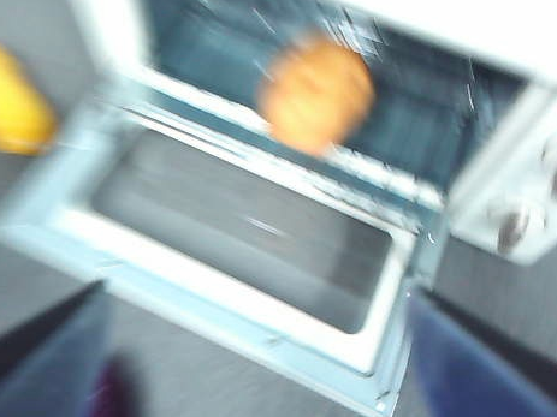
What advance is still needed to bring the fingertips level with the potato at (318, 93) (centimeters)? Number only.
22.0
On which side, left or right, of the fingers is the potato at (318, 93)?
right
